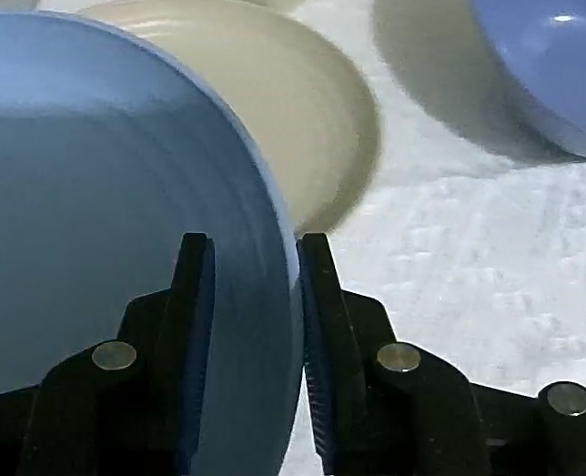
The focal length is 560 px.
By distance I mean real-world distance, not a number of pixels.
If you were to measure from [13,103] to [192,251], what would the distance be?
3.70 inches

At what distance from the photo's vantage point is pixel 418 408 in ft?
0.242

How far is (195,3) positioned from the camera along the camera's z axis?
0.293m

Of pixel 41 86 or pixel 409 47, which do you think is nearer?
pixel 41 86

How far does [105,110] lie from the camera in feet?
0.512

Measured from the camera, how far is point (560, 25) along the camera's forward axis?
11.55 inches

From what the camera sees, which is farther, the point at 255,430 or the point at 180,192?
the point at 180,192

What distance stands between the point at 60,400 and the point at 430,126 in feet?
0.833

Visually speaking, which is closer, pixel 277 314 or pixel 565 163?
pixel 277 314

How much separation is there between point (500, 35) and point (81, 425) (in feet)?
0.911

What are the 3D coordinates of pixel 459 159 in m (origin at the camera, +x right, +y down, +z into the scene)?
(0.085, -0.037, 0.275)

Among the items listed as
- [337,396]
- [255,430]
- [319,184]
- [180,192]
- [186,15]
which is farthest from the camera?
[186,15]

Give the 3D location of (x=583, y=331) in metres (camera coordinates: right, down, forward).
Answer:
(0.126, 0.048, 0.220)

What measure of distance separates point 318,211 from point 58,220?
4.57 inches

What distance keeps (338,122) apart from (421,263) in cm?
8.3

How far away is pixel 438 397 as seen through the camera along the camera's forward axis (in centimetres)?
7.5

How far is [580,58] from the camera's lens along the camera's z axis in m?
0.294

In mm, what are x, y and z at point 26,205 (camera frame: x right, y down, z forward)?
(-82, -7, 158)

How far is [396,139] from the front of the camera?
278 millimetres

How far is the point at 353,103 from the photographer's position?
268 mm

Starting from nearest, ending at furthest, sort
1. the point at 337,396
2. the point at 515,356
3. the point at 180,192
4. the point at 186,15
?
1. the point at 337,396
2. the point at 180,192
3. the point at 515,356
4. the point at 186,15

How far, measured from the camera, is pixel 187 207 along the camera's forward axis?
0.146 metres

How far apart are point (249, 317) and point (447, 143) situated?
0.191 m
